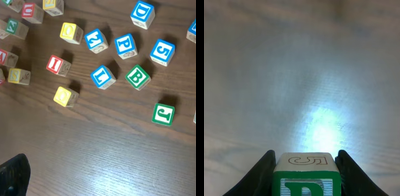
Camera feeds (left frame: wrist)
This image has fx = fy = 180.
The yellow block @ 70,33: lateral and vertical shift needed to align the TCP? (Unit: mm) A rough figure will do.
To line the gripper up with the yellow block @ 70,33, it should move 83 mm left and 43 mm up.
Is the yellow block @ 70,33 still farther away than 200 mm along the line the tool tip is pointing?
yes
